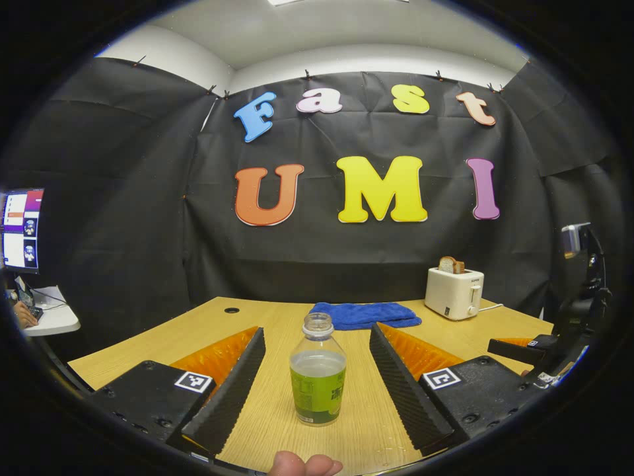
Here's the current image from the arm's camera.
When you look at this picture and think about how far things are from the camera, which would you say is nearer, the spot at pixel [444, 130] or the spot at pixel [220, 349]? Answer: the spot at pixel [220, 349]
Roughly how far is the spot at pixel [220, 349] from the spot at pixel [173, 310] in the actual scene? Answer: ~87.7 cm
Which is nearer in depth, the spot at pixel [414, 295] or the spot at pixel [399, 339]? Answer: the spot at pixel [399, 339]
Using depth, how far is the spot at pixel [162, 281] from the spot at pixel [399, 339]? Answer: ~92.3 cm
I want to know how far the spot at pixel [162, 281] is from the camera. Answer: ~69.7 cm
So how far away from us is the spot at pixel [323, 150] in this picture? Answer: ~79.8 cm
